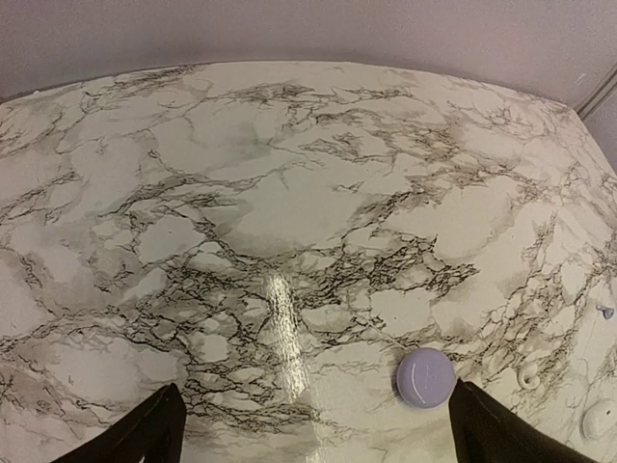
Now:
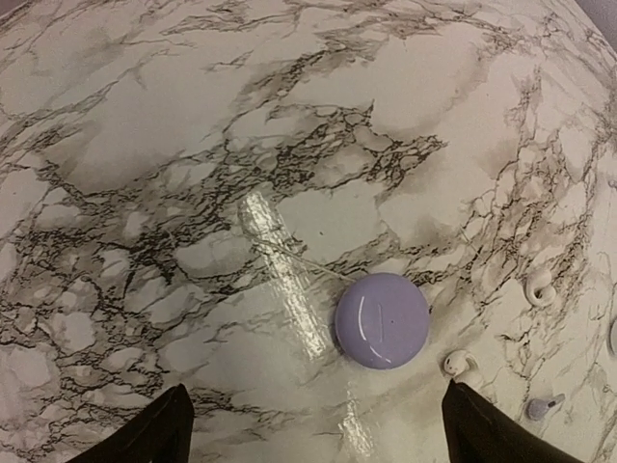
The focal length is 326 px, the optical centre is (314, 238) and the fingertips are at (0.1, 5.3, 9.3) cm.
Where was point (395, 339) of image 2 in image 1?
[434, 388]
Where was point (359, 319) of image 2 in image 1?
[412, 373]
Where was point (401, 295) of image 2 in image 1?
[440, 363]
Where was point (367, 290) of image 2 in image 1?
[420, 356]
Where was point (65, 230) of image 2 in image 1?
[216, 274]
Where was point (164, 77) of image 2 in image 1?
[301, 185]
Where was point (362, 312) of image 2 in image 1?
[414, 369]
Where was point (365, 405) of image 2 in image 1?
[404, 433]
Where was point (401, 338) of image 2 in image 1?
[437, 389]
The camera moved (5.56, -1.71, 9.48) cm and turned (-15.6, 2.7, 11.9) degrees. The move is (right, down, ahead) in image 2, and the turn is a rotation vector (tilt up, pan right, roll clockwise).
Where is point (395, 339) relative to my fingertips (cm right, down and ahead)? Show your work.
Same point in image 1: (434, 388)
Lens distortion: too large to triangulate
Estimated depth ≈ 14.9 cm
Right of the camera ≈ 3.9 cm
Down from the camera ≈ 4.9 cm
From the fingertips = (right, down, depth) - fingertips = (3.9, 4.9, 14.9) - (0.1, 5.3, 9.3) = (3.8, -0.4, 5.6) cm
If I closed now, would that point be between the fingertips? no
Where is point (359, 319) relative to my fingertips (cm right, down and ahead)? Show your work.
Same point in image 1: (412, 373)
Lens distortion: too large to triangulate
Estimated depth ≈ 15.1 cm
Right of the camera = (x - centre x) * depth / focal length = (359 - 314) * 15.1 / 326 = 2.1 cm
Down from the camera = (y - centre y) * depth / focal length = (319 - 238) * 15.1 / 326 = 3.8 cm
From the fingertips = (right, down, depth) - fingertips = (2.1, 3.8, 15.1) - (0.1, 5.3, 9.3) = (2.0, -1.5, 5.8) cm
If I closed now, would that point be between the fingertips? no
